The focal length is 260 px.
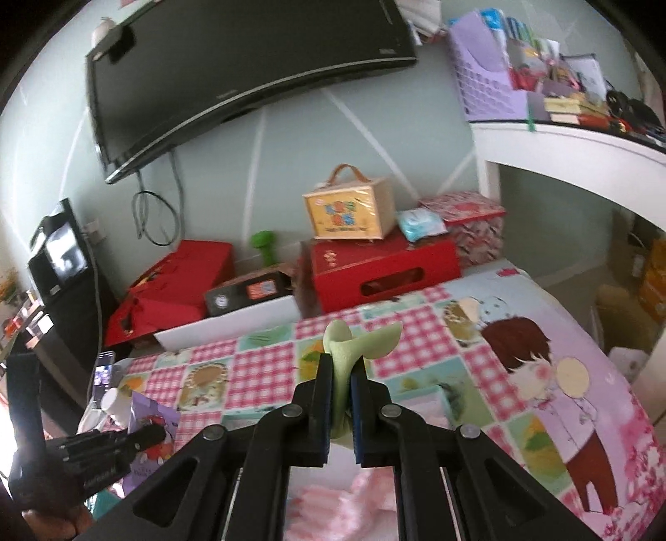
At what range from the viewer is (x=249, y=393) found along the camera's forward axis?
0.37m

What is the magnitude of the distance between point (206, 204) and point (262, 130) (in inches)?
11.21

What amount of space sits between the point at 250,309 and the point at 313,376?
0.23 metres

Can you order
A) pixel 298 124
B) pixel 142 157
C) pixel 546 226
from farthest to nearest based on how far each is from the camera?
pixel 546 226
pixel 298 124
pixel 142 157

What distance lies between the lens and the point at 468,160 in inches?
25.82

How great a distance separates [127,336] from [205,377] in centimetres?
41.4

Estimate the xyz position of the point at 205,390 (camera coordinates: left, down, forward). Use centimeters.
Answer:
(23.4, 17.2, 38.8)

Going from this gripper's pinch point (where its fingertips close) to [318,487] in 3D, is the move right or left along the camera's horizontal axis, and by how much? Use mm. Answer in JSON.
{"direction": "left", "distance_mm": 21}

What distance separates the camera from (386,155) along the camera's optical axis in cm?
65.1

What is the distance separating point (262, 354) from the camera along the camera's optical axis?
1.421ft

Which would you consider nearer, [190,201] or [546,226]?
[190,201]

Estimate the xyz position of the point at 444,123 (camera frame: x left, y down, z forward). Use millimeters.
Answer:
(-321, -511, 596)

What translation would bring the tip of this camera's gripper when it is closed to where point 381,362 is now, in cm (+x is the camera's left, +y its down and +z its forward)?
(-6.3, 6.4, 22.9)

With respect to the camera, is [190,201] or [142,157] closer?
[142,157]

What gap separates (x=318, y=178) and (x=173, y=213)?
0.48 meters

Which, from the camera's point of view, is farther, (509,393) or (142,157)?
(142,157)

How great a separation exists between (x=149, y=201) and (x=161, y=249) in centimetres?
17.6

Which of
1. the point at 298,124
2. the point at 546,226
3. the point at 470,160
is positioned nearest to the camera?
the point at 298,124

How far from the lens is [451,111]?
57.3 cm

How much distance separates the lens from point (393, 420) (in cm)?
7.1

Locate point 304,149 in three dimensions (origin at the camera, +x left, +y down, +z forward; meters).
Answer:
(0.093, -0.404, 0.633)

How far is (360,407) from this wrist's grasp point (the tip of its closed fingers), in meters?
0.05

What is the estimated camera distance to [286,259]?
0.79m

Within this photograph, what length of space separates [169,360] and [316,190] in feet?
1.80

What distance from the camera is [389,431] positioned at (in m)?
0.07

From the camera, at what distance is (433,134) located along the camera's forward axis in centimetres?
61.7

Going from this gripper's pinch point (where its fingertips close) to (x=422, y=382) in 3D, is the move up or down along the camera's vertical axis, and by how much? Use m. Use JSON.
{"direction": "down", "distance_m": 0.081}
